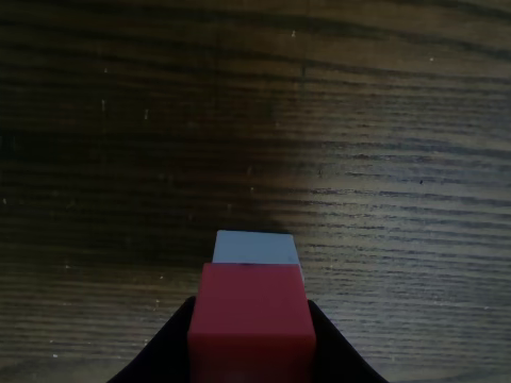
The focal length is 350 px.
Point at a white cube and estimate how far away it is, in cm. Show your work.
Position in the image: (256, 248)
Opposite edges: (215, 246), (295, 247)
Size in the image = √((295 - 215)² + (247 - 246)²) = 80 px
True size ≈ 2.4 cm
Depth = focal length · true size / size in the image = 350 · 2.4 / 80 = 10.5 cm
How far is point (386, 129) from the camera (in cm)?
10.8
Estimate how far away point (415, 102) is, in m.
0.106
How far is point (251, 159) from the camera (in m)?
0.110
